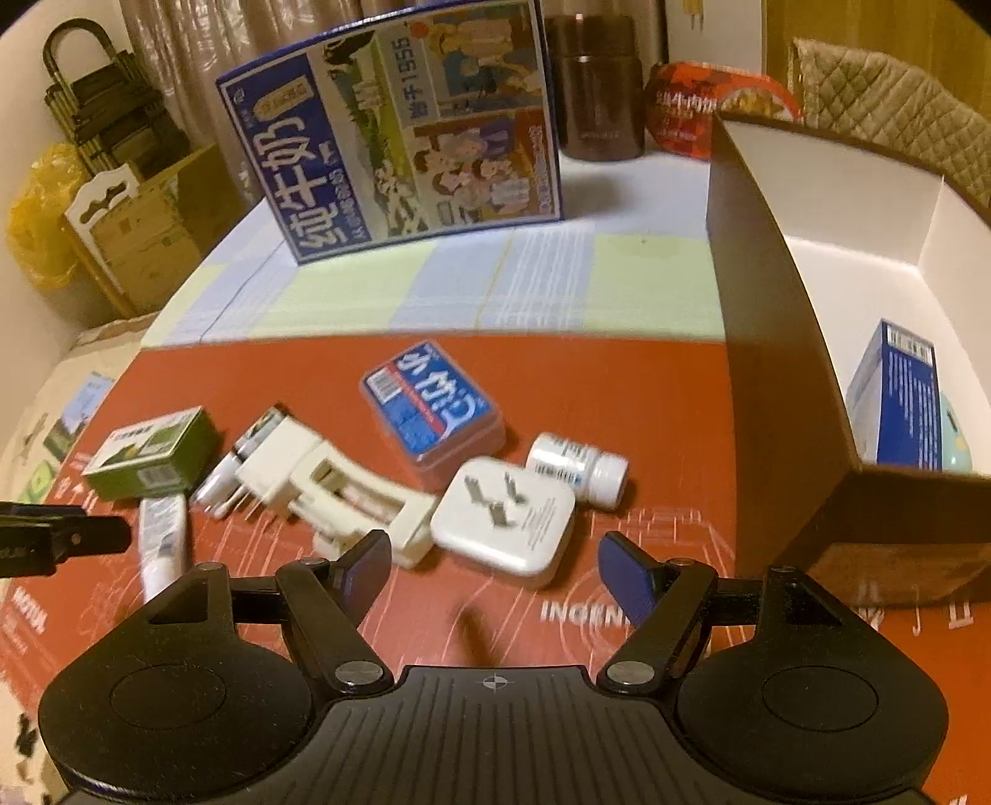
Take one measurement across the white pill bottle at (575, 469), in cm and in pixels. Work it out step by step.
Physical size ~ 4.8 cm
Edges: (529, 453), (624, 487)
Size in pixels = sqrt((624 - 529)**2 + (487 - 453)**2) = 101 px
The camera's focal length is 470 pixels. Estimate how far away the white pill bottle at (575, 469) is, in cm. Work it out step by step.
Distance = focal length * physical size / size in pixels = 470 * 4.8 / 101 = 22.3 cm
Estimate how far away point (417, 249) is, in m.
0.410
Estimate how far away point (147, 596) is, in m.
0.197
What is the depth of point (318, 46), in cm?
25.4
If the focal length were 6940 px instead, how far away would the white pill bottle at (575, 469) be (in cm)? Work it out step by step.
Distance = focal length * physical size / size in pixels = 6940 * 4.8 / 101 = 329.8 cm
